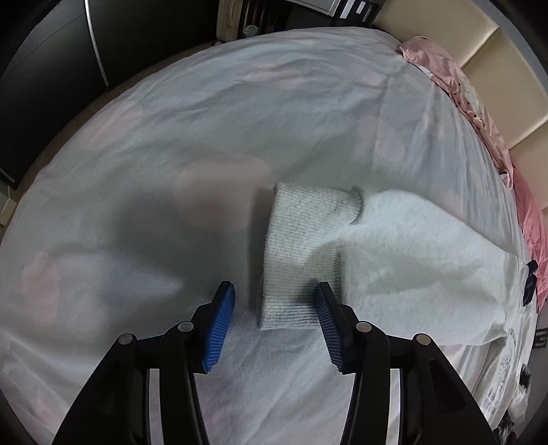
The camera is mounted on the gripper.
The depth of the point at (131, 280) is 11 cm.
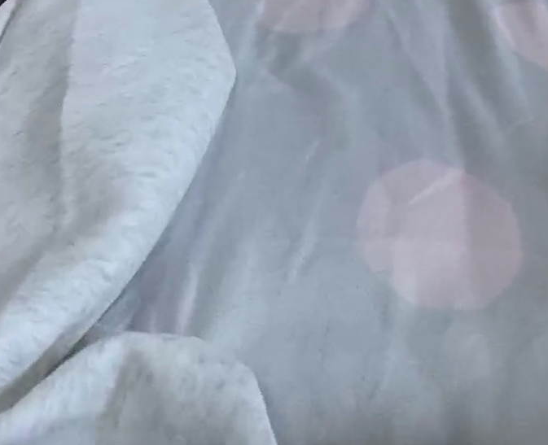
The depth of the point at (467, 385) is 16 cm.
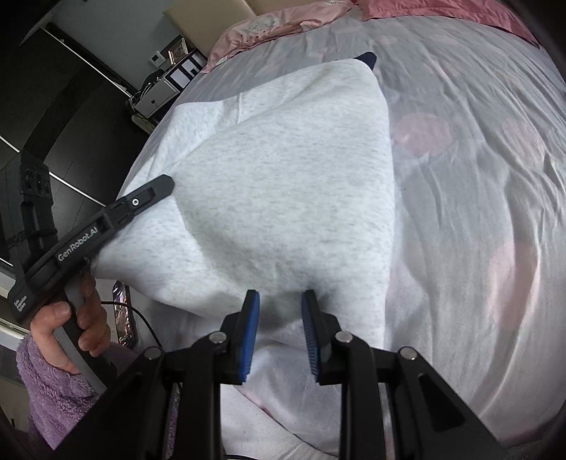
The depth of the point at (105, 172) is 126 cm.
